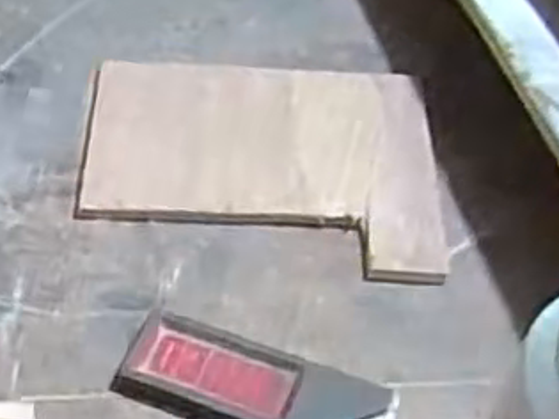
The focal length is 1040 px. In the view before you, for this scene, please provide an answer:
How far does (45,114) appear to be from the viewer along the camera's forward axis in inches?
23.45

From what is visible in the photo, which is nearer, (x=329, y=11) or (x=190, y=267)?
(x=190, y=267)

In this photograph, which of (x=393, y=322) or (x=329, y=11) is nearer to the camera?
(x=393, y=322)

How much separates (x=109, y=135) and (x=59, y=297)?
111mm

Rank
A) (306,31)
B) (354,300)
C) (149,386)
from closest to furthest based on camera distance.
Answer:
(149,386), (354,300), (306,31)

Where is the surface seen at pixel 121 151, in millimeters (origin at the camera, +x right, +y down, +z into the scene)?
(-87, -32, 572)

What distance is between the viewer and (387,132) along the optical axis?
0.575 m

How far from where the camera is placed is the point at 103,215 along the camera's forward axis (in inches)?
21.45

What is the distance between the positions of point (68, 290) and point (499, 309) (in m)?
0.214

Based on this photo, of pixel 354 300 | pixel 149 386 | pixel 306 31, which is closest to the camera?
pixel 149 386

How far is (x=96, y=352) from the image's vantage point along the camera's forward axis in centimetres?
49.2

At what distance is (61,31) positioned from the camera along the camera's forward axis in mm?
643

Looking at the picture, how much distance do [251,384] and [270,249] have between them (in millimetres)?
87

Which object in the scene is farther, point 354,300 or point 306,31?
point 306,31

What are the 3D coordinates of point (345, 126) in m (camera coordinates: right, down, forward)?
(0.036, -0.045, 0.582)

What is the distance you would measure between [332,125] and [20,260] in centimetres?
18.7

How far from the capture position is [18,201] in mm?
550

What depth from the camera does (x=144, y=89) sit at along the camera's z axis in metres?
0.603

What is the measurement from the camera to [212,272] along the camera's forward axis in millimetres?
530

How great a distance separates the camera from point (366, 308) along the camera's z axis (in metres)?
0.527

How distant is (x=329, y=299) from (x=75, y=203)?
0.471 feet

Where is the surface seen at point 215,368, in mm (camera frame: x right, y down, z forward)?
(-30, 74, 484)

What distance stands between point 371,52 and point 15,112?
0.225 m
